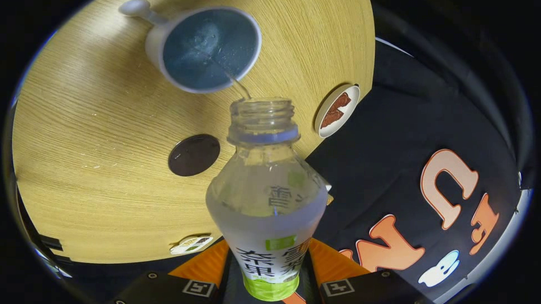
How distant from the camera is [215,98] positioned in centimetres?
30.6

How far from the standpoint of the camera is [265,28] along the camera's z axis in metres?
0.253

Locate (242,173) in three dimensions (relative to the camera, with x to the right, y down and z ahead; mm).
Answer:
(-13, 11, 82)

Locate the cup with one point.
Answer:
(210, 48)

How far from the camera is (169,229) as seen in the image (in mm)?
491

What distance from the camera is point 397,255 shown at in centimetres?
42.9

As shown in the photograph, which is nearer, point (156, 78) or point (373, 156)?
point (156, 78)

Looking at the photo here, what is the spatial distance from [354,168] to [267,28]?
589 mm

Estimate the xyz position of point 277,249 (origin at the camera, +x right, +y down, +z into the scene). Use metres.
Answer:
(0.003, 0.055, 0.079)

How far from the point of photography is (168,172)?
349 millimetres

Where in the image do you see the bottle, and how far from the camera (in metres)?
(268, 198), 0.075 metres

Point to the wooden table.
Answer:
(87,137)

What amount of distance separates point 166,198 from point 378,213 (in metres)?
0.669

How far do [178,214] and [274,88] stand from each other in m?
0.482

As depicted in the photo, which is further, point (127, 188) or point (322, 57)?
point (322, 57)

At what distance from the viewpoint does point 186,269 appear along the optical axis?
0.082 m

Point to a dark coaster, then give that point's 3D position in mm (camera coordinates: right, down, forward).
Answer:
[194,154], at (-161, 5, 362)

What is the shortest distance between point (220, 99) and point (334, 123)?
42.0cm

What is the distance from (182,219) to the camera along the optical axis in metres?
0.507

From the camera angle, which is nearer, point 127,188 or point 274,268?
point 274,268

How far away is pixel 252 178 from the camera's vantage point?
0.261 feet
